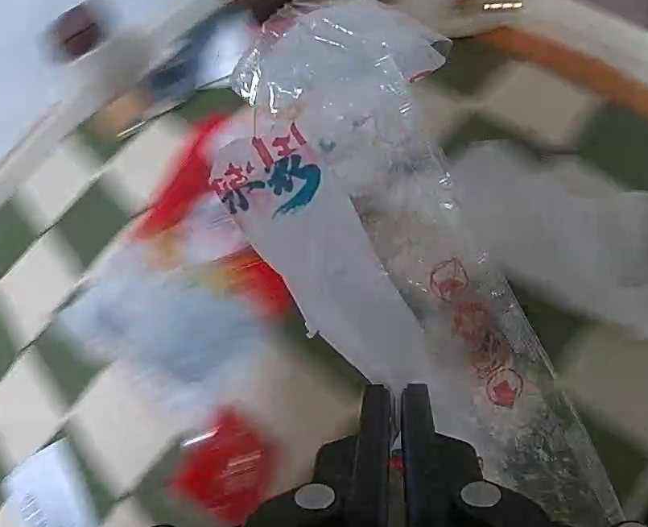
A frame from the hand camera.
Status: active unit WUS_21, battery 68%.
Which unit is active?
WUS_21
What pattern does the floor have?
Green and off-white checks.
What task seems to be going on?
Picking up discarded packaging from the floor.
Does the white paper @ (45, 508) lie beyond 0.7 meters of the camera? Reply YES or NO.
NO.
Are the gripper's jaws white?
No, they're black.
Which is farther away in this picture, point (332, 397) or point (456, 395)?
That would be point (332, 397).
